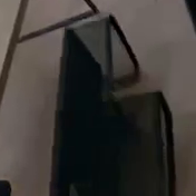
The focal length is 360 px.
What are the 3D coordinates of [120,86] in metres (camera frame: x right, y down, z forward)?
(0.027, -0.015, 0.500)

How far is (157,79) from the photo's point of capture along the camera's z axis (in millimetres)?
472

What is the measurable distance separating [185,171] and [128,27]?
23.5 cm

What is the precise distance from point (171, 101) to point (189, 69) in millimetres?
42

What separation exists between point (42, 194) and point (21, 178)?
0.167 ft

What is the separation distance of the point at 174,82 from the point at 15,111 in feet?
0.860

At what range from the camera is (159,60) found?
485 mm

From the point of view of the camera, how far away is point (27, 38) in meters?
0.678

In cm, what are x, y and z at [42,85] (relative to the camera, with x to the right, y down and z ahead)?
(-8.9, -2.1, 58.6)

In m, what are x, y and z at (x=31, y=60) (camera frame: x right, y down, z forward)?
(-0.117, -0.066, 0.637)

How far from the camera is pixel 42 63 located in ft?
2.012

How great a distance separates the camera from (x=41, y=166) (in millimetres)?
499

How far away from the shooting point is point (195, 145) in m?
0.404

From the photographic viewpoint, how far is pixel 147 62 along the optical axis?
494 mm

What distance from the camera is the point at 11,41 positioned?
1.397ft

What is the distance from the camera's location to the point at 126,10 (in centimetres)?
56.6
